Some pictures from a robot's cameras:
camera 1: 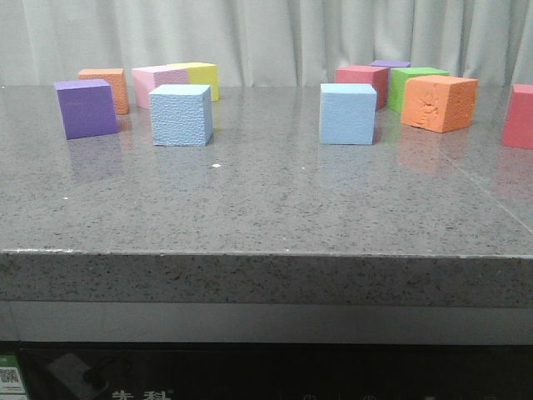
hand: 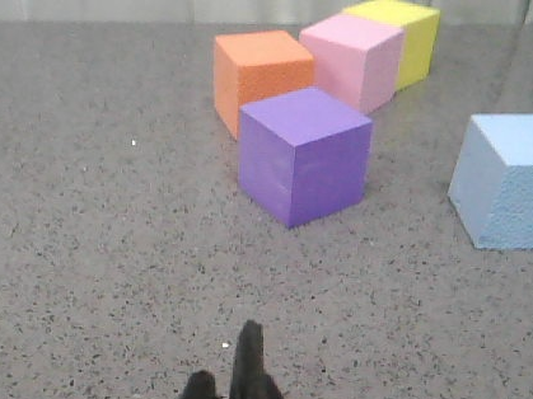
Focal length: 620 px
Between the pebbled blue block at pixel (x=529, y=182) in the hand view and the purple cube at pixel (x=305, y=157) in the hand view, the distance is 12.3cm.
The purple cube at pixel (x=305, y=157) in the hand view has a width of 8.1cm.
